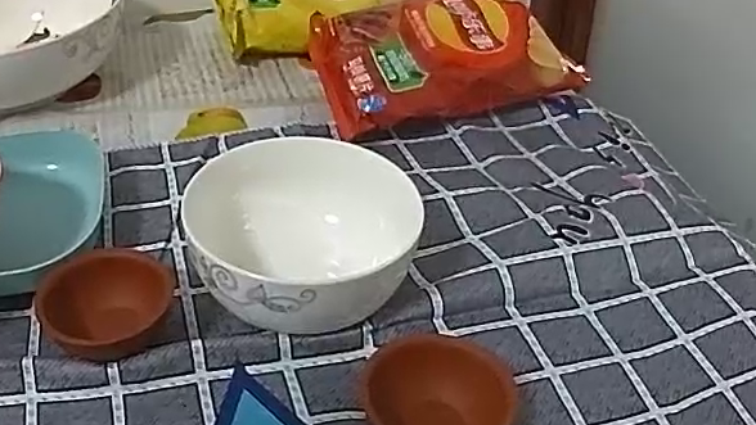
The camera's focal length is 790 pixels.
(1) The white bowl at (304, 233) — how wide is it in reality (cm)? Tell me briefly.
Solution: Just about 11.8 cm.
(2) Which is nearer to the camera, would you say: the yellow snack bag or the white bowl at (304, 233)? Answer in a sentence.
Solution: The white bowl is closer.
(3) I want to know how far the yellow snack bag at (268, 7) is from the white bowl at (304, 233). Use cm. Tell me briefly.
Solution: Roughly 25.3 cm in a straight line.
